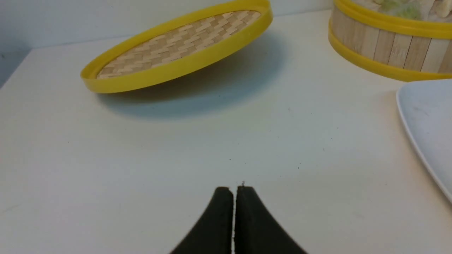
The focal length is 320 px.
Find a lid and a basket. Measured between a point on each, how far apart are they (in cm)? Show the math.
Lid: at (178, 45), depth: about 48.6 cm
Basket: at (385, 45), depth: about 37.6 cm
Offset in the image plane: about 26.0 cm
Depth offset = 48.6 - 37.6 = 11.0 cm
Total distance = sqrt(offset in the image plane^2 + depth offset^2) = sqrt(26.0^2 + 11.0^2) = 28.2 cm
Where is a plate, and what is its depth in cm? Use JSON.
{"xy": [428, 127], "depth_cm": 31.6}
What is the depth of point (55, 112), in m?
0.410
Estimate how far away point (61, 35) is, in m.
0.560
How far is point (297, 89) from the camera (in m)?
0.394
